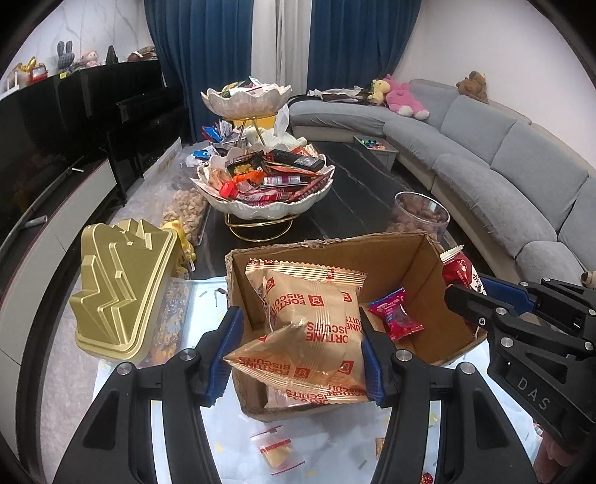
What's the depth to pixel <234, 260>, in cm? 22 cm
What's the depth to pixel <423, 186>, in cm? 134 cm
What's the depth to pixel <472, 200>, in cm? 79 cm
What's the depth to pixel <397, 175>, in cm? 159 cm
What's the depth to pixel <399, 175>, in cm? 160 cm
